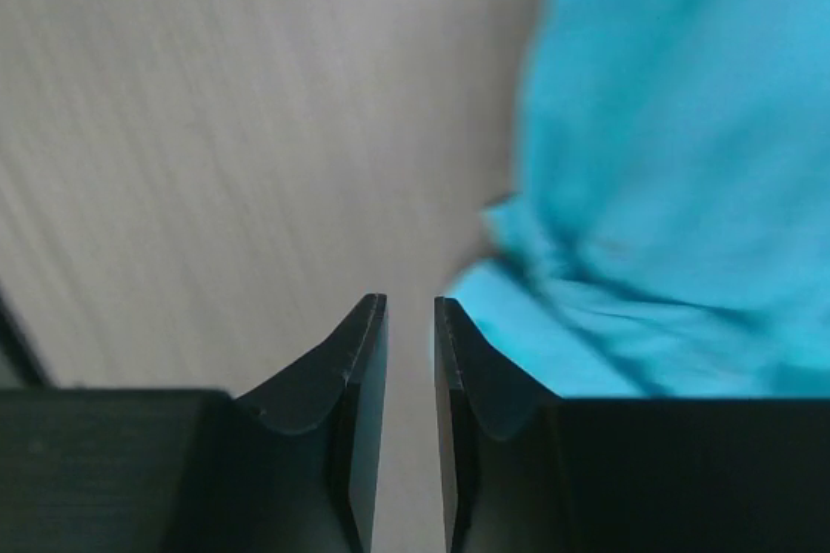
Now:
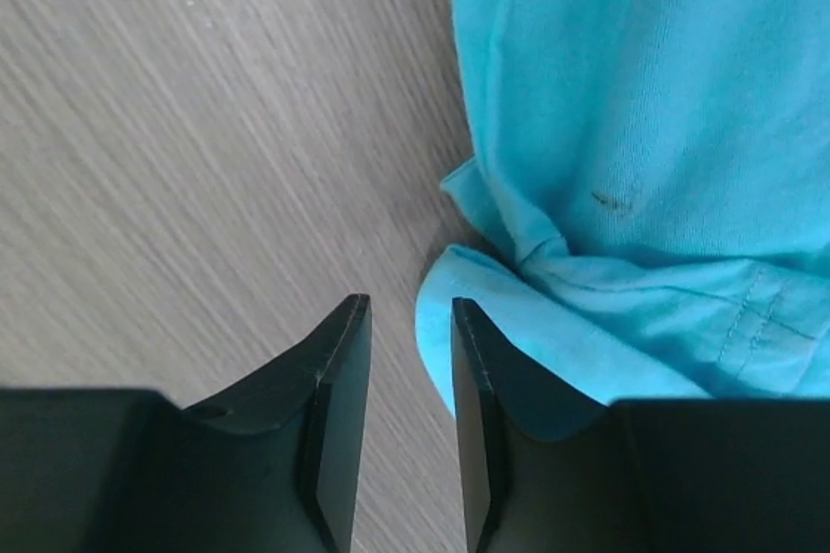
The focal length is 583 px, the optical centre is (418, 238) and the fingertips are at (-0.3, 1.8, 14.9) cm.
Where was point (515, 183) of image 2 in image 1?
[540, 218]
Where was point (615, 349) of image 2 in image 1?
[593, 360]
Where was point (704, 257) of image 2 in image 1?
[672, 300]
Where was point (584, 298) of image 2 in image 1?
[576, 315]
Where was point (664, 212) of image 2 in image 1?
[650, 262]
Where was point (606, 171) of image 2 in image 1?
[613, 224]
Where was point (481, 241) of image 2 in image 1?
[503, 259]
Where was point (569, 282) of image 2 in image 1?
[567, 300]
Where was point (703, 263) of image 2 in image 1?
[669, 304]
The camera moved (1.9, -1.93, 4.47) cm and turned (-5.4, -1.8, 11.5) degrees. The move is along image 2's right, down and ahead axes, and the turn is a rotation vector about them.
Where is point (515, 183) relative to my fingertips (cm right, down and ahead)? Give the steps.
Match in image 1: (540, 218)
Lens distortion: small
Corrected for the turn = (540, 218) rotated by (5.4, 1.8, -11.5) degrees = (548, 136)
Shift in y = 136 − 183 = -47 px
Pixels from centre = 136 − 238 = -102 px
Depth = (focal length × move down − pixels from centre × move ahead) ÷ shift = (583 × (-1.93) − (-102) × 4.47) ÷ (-47) = (-1125.19 − (-455.94)) ÷ (-47) = -669.25 ÷ (-47) = 14.2 cm
Right of the camera = (x − centre x) × depth ÷ focal length = (515 − 418) × 14.2 ÷ 583 = 2.4 cm
Down from the camera = (y − centre y) × depth ÷ focal length = (183 − 238) × 14.2 ÷ 583 = -1.3 cm
Offset = (right, down, depth) − fingertips = (2.4, -1.3, 14.2) − (-0.3, 1.8, 14.9) = (2.7, -3.1, -0.7) cm
Would the fingertips close on that exact spot? no
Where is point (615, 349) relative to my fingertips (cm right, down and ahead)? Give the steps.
Match in image 1: (593, 360)
Lens distortion: small
Corrected for the turn = (593, 360) rotated by (5.4, 1.8, -11.5) degrees = (626, 266)
Shift in y = 266 − 349 = -83 px
Pixels from centre = 266 − 238 = 28 px
Depth = (focal length × move down − pixels from centre × move ahead) ÷ shift = (583 × (-1.93) − 28 × 4.47) ÷ (-83) = (-1125.19 − 125.16) ÷ (-83) = -1250.35 ÷ (-83) = 15.1 cm
Right of the camera = (x − centre x) × depth ÷ focal length = (615 − 418) × 15.1 ÷ 583 = 5.1 cm
Down from the camera = (y − centre y) × depth ÷ focal length = (349 − 238) × 15.1 ÷ 583 = 2.9 cm
Offset = (right, down, depth) − fingertips = (5.1, 2.9, 15.1) − (-0.3, 1.8, 14.9) = (5.4, 1.1, 0.2) cm
Would the fingertips close on that exact spot? no
